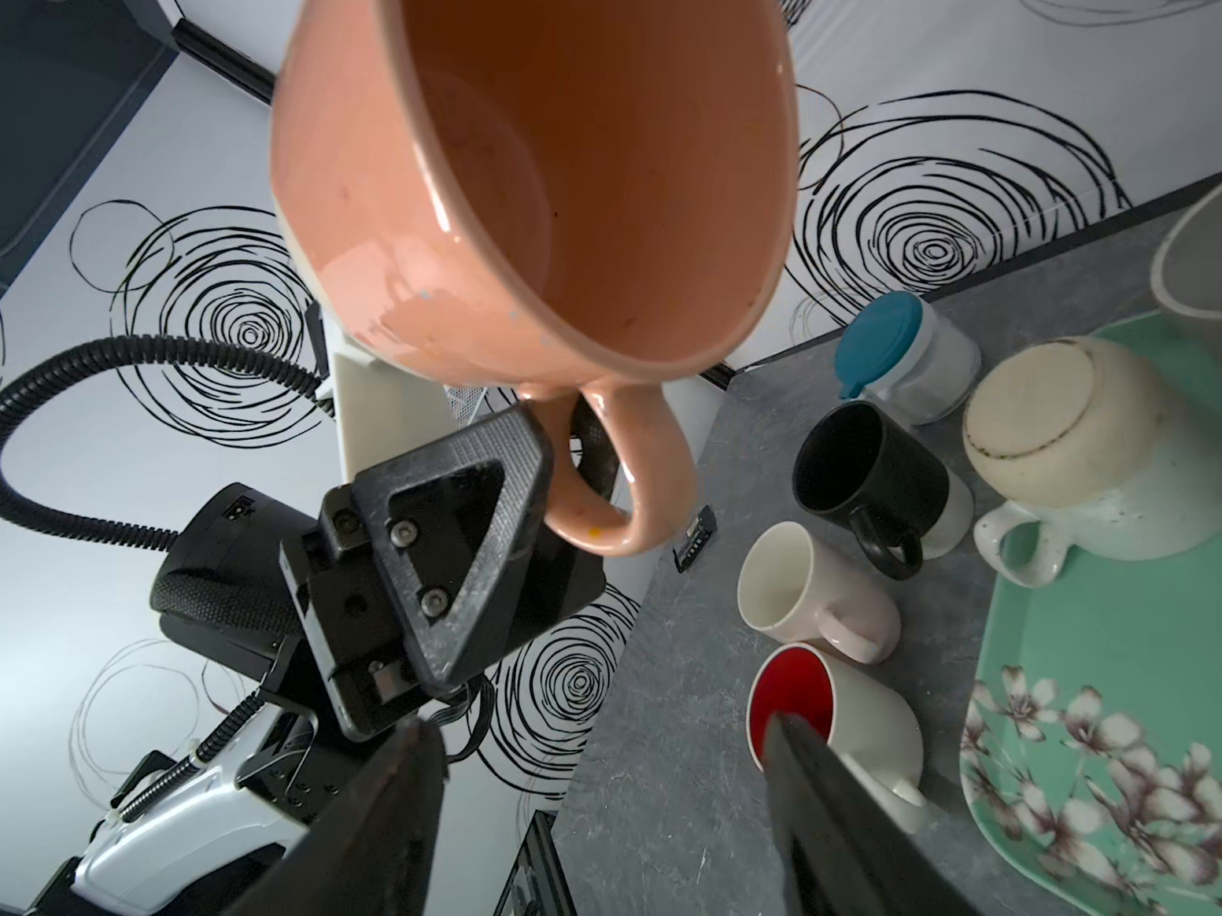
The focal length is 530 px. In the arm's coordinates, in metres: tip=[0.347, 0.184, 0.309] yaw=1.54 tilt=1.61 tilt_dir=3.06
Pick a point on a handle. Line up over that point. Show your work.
Handle: at (633, 478)
Spot straight below the gripper: below the picture
Gap right in the picture ~ 0.035 m
Gap up in the picture ~ 0.026 m
Picture right, in the arm's axes = (cos(yaw), sin(yaw)) = (cos(1.54), sin(1.54)) = (0.031, 1.000)
Picture up, in the arm's axes = (-sin(yaw), cos(yaw)) = (-1.000, 0.031)
Move = gap right * picture right + gap up * picture up = 0.035 * (0.031, 1.000) + 0.026 * (-1.000, 0.031) = (-0.025, 0.036) m
New position = tip + move = (0.347, 0.184) + (-0.025, 0.036) = (0.322, 0.220) m
Length of the move = sqrt((-0.025)**2 + 0.036**2) = 0.044 m
Lined up already (within 0.02 m)? 0.044 >= 0.02, so no
